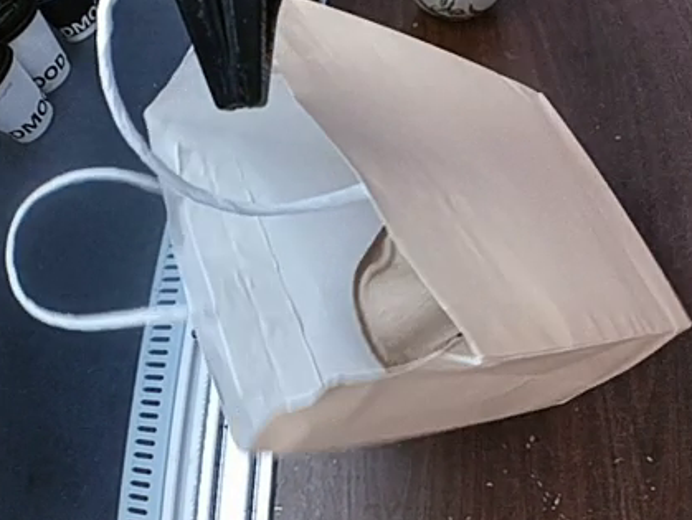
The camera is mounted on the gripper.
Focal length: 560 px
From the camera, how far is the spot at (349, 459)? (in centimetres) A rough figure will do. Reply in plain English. In camera coordinates, the spot at (349, 459) has a depth of 39 cm.
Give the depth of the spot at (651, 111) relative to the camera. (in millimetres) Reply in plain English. The spot at (651, 111) sits 468 mm from the camera.
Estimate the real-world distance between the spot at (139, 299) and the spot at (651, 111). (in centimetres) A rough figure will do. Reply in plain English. The spot at (139, 299) and the spot at (651, 111) sit about 51 cm from each other.
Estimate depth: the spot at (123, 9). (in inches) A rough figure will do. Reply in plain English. The spot at (123, 9) has a depth from the camera of 27 in.
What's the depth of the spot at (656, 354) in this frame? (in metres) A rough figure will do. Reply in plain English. The spot at (656, 354) lies at roughly 0.38 m from the camera.
